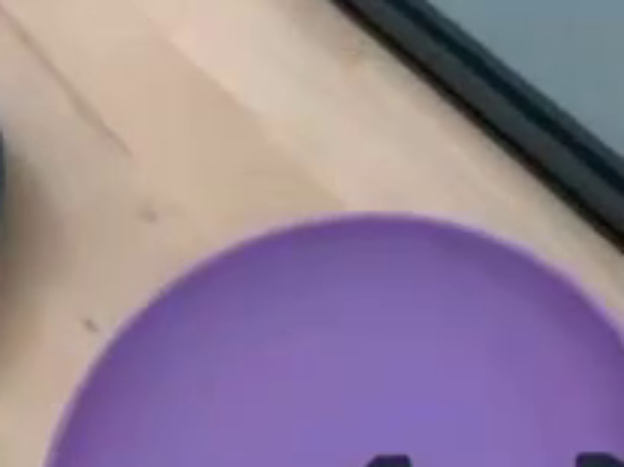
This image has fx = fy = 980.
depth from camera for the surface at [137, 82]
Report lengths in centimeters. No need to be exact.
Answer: It's roughly 45 cm from the lens.
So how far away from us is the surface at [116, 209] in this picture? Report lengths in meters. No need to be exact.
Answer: 0.41 m.
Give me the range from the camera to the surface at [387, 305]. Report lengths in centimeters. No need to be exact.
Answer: Roughly 35 cm.
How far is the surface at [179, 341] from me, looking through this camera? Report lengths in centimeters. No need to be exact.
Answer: 35 cm.
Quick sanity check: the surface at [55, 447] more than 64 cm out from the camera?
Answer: no
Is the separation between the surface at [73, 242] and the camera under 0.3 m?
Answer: no
